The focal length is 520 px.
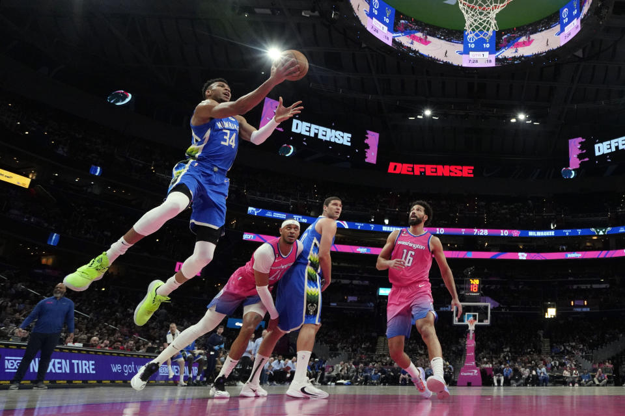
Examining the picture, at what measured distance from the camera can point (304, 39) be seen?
77.0ft

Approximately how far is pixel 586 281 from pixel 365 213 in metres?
15.7

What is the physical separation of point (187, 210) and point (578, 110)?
2376 centimetres

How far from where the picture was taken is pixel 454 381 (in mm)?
27438

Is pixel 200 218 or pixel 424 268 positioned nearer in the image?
pixel 200 218

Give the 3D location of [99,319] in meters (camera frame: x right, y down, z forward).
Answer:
(-8.74, 4.58, 21.45)

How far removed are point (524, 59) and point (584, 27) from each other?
2392 millimetres

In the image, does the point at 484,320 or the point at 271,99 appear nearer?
the point at 484,320

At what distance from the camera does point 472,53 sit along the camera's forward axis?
1998 cm

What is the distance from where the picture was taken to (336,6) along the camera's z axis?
1778 centimetres

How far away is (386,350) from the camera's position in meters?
33.5

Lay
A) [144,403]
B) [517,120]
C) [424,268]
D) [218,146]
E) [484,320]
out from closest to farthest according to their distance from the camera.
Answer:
[144,403] → [218,146] → [424,268] → [484,320] → [517,120]

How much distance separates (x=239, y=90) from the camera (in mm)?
29906

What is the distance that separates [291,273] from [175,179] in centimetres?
173

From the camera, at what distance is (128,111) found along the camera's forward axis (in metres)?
30.9

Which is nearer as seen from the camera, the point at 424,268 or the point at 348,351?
the point at 424,268

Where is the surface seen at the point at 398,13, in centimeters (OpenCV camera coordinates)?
(325, -739, 1989)

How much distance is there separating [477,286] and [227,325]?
1494 centimetres

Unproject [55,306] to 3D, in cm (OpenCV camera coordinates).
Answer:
(-403, 154, 819)

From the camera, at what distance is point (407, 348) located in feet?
102

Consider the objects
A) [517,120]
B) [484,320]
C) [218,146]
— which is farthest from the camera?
[517,120]

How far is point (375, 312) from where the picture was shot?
35531 mm

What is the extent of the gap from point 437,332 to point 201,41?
23.2 m
